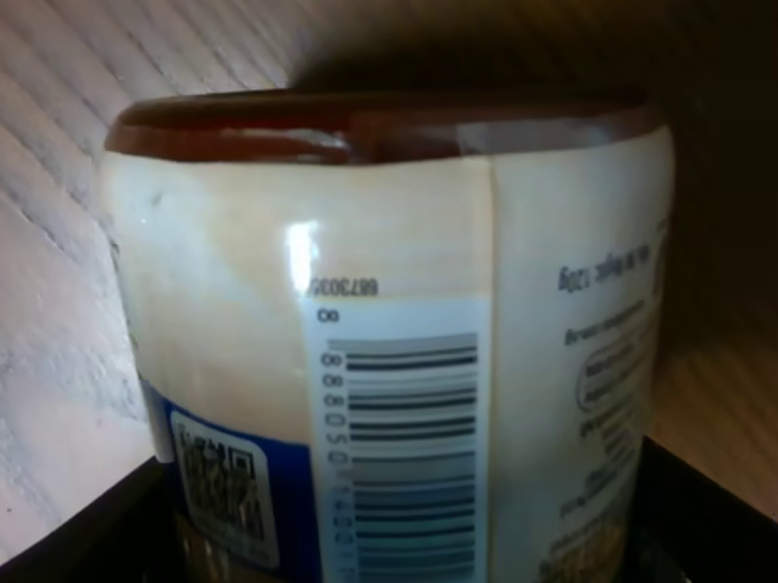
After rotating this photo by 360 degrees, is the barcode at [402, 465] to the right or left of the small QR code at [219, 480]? right
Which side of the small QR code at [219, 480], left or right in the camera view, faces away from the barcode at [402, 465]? left
